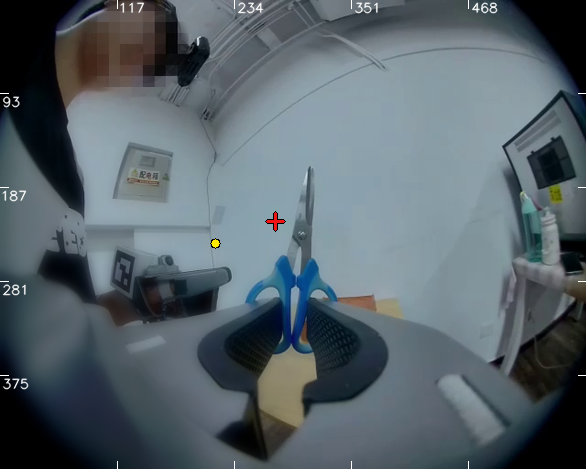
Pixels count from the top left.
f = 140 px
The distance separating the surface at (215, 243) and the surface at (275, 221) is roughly 75.3 centimetres.
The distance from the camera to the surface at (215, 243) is 126.4 centimetres.
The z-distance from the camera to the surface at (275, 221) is 93.9 centimetres.
